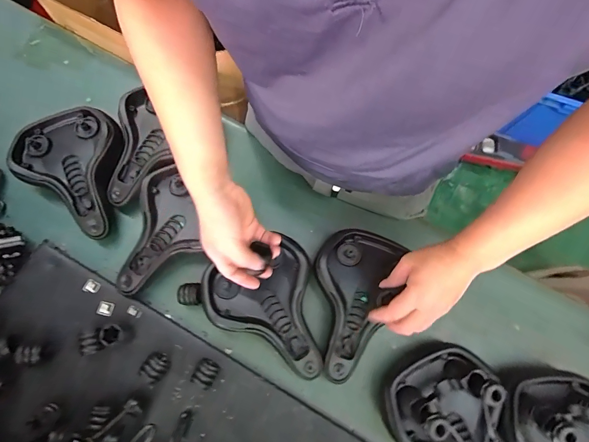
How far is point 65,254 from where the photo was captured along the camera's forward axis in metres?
0.588

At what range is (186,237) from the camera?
56.4 centimetres

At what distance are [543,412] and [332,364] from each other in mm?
318

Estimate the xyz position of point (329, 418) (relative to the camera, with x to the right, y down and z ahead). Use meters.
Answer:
(0.059, 0.331, 0.540)

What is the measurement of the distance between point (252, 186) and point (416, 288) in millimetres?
380

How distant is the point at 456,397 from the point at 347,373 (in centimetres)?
17.9

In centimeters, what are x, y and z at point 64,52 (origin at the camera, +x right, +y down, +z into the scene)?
(-51.1, -37.6, 71.7)

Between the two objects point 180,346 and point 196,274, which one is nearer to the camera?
point 180,346

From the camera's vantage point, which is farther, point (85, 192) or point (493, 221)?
point (85, 192)

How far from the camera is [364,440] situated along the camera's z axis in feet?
1.750

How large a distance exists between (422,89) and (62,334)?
0.641 metres

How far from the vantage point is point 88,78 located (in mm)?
715

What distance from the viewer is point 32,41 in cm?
70.9

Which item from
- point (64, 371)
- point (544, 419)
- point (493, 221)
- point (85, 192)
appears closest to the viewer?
point (493, 221)

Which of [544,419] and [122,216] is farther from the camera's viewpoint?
[122,216]

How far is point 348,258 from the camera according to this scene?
0.563 m

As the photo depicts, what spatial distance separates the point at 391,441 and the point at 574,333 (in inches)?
15.30

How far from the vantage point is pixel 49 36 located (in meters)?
0.720

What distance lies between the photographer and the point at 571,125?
318 millimetres

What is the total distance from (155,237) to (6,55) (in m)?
0.582

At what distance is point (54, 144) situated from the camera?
60.0 centimetres

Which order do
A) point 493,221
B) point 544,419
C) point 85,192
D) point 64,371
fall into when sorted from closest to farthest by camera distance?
point 493,221 < point 544,419 < point 64,371 < point 85,192

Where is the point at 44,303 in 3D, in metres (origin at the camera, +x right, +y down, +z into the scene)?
(-0.426, 0.142, 0.551)
